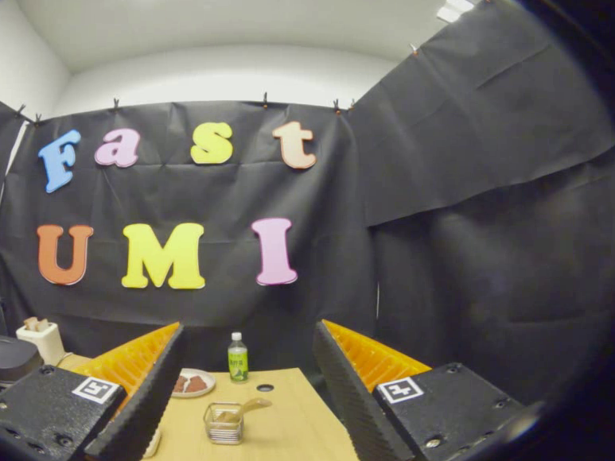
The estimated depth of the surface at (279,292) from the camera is 103.0 cm.
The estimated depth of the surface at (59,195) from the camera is 79.2 cm.
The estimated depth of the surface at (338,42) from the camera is 202.7 cm.
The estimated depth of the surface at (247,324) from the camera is 96.3 cm.
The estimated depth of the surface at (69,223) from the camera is 79.7 cm.
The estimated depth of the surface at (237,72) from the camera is 157.2 cm.
